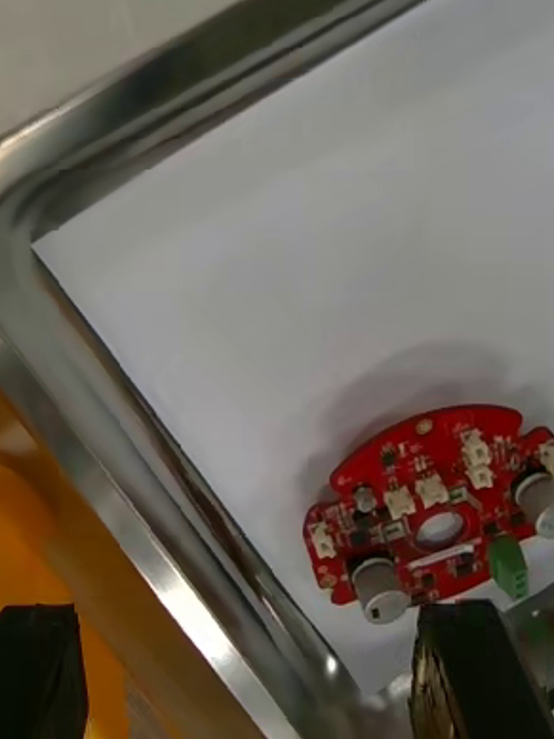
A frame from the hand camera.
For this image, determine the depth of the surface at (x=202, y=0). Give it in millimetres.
191 mm
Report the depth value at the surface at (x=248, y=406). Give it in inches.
9.5 in
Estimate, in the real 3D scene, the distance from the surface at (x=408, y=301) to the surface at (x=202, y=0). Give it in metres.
0.109 m
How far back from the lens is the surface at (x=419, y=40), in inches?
8.0 in
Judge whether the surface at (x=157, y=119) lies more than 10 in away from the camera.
no
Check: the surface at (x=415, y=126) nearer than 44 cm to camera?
yes
